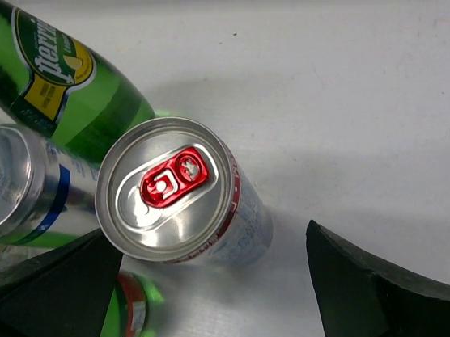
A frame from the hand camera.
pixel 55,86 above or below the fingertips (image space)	above
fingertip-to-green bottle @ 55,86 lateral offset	8.0 cm left
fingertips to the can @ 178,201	4.6 cm
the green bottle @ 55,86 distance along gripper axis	6.0 cm
